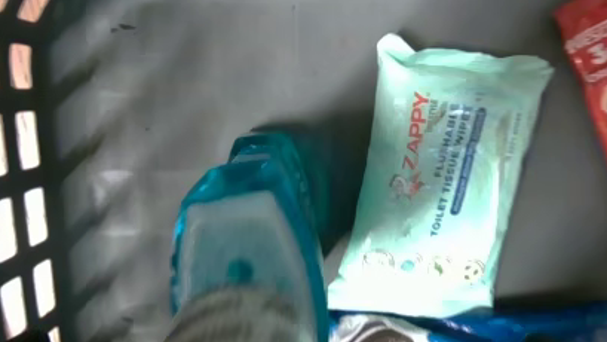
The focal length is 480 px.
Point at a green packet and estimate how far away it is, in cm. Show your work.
Pixel: (456, 97)
Edge pixels: (412, 315), (466, 52)
Size in pixels = √((466 − 412)² + (315 − 52)²) = 268 px
True size ≈ 12.6 cm
Distance = focal length × true size / size in pixels = 480 × 12.6 / 268 = 22.6 cm
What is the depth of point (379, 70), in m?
0.214
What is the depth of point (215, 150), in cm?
24.1
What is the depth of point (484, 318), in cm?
23.7
